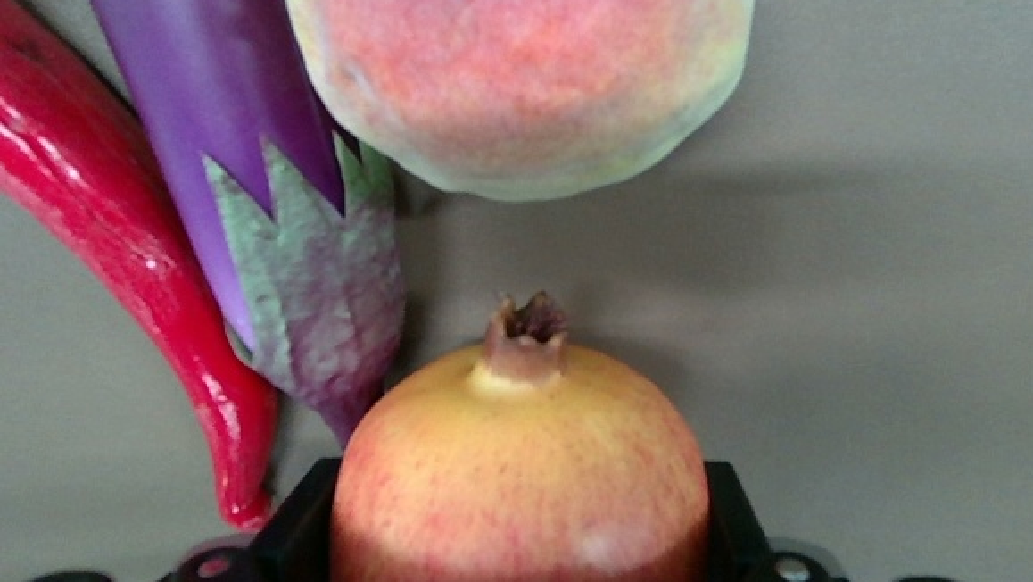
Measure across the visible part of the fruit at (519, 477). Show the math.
Actual size ≈ 6.4 cm
Edges: (339, 477), (703, 477)
Apparent size = 703 - 339 = 364 px
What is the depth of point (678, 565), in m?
0.11
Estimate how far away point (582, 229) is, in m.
0.17
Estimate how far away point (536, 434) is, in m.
0.11
